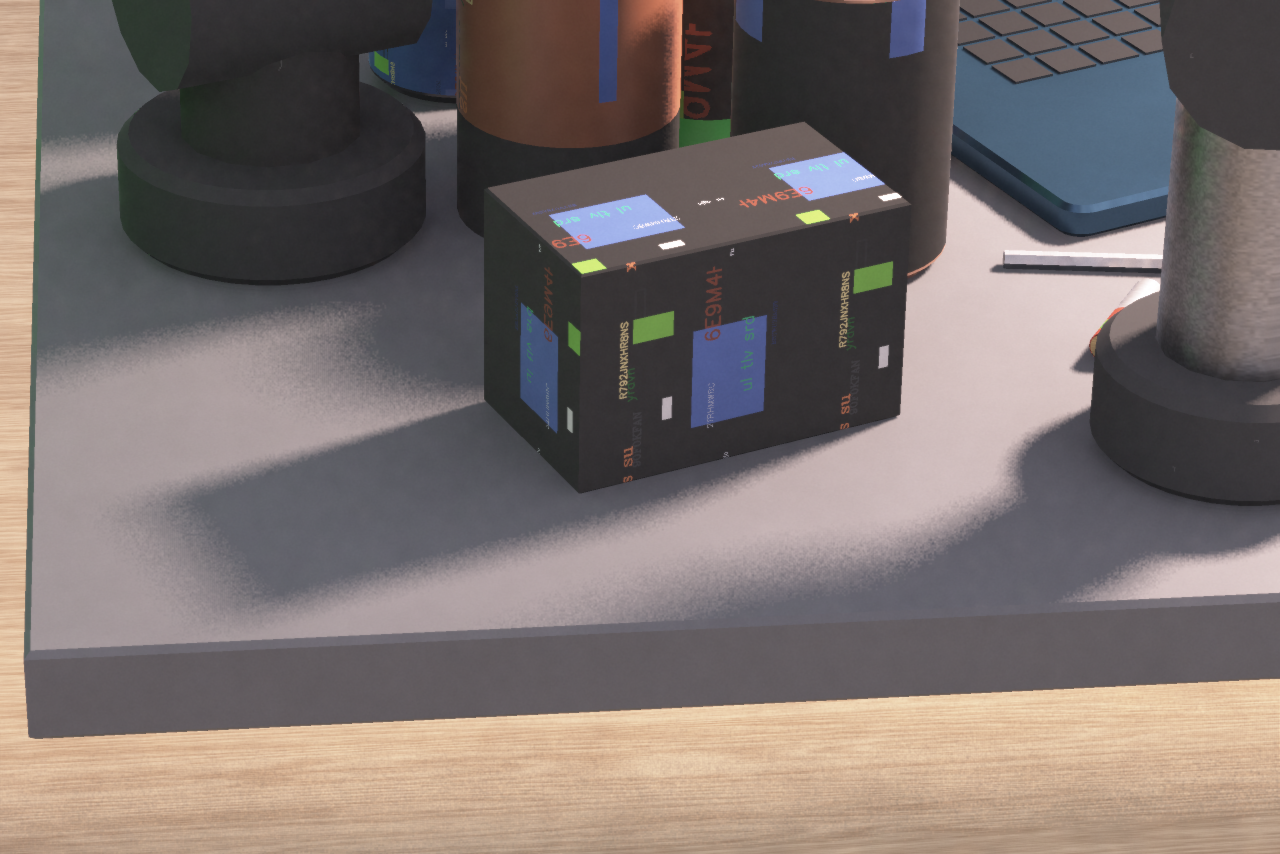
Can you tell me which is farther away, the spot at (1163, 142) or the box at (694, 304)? Of the spot at (1163, 142) and the box at (694, 304), the one farther from the camera is the spot at (1163, 142).
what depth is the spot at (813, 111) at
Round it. In this image, the depth of the spot at (813, 111) is roughly 1.4 metres.
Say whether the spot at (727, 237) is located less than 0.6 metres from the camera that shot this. no
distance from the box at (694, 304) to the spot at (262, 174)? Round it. The 3D distance between the box at (694, 304) and the spot at (262, 174) comes to 0.2 metres.
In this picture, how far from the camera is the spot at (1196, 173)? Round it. The spot at (1196, 173) appears at a camera distance of 1.2 metres.
